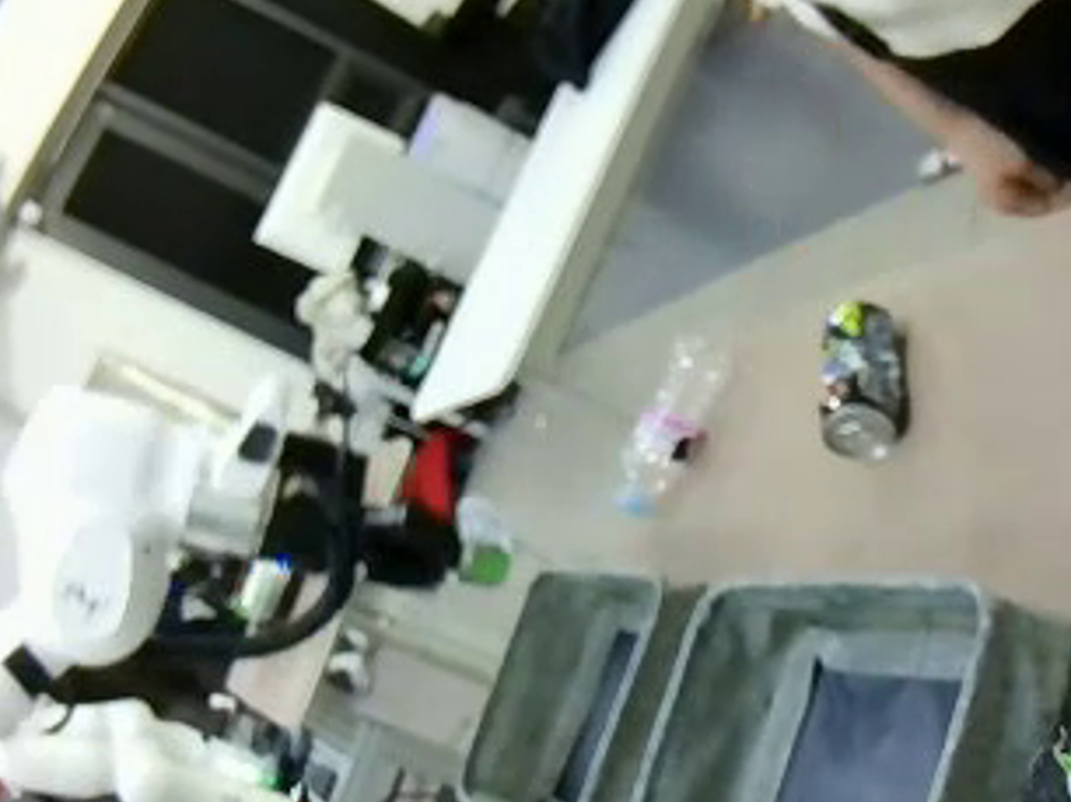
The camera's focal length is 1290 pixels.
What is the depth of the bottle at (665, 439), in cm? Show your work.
Physical size ≈ 17.1 cm
Endpoints: (630, 512), (711, 345)
Size in pixels = √((711 − 630)² + (512 − 345)²) = 186 px
Depth = focal length × physical size ÷ size in pixels = 1290 × 17.1 ÷ 186 = 118.6 cm
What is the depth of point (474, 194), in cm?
423.3
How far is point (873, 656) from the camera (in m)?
0.761
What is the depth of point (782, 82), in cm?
393.7
